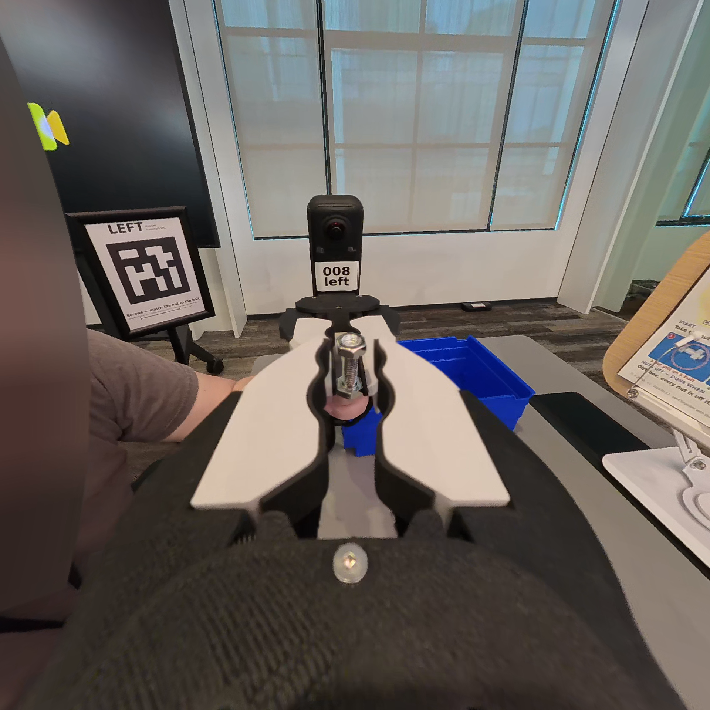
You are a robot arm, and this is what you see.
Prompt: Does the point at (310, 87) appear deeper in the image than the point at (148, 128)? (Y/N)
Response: Y

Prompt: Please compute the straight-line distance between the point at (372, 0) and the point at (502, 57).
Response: About 3.5 ft.

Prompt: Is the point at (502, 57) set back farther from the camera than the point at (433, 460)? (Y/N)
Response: Y

